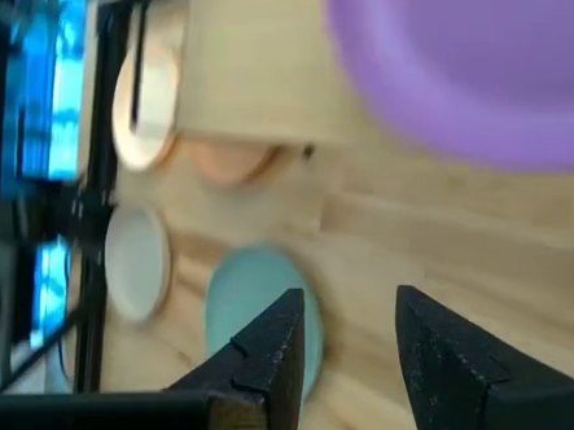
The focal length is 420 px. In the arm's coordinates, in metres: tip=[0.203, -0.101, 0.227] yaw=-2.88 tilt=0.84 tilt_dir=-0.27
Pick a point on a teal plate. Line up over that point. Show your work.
Teal plate: pixel (255, 273)
Spot straight below the gripper: (573, 269)
Gap right in the picture ≈ -0.315 m
Gap up in the picture ≈ -0.018 m
Picture right, in the arm's axes = (cos(yaw), sin(yaw)) = (cos(-2.88), sin(-2.88)) = (-0.966, -0.259)
Picture up, in the arm's axes = (-sin(yaw), cos(yaw)) = (0.259, -0.966)
Move = gap right * picture right + gap up * picture up = -0.315 * (-0.966, -0.259) + (-0.018) * (0.259, -0.966) = (0.300, 0.099) m
Target = tip + move = (0.203, -0.101) + (0.300, 0.099) = (0.503, -0.002) m
Distance to move = sqrt(0.300^2 + 0.099^2) = 0.316 m
Lined up already (within 0.02 m)? 0.316 >= 0.02, so no
